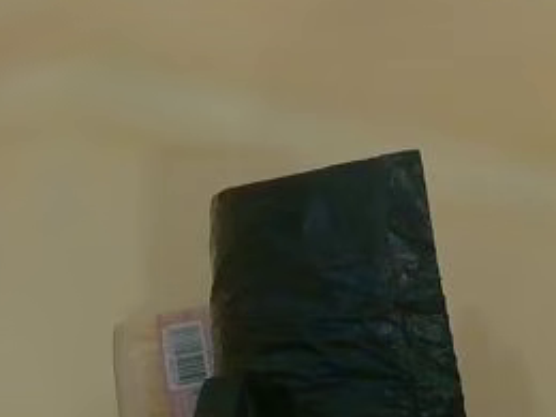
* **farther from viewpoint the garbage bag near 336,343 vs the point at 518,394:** The point at 518,394.
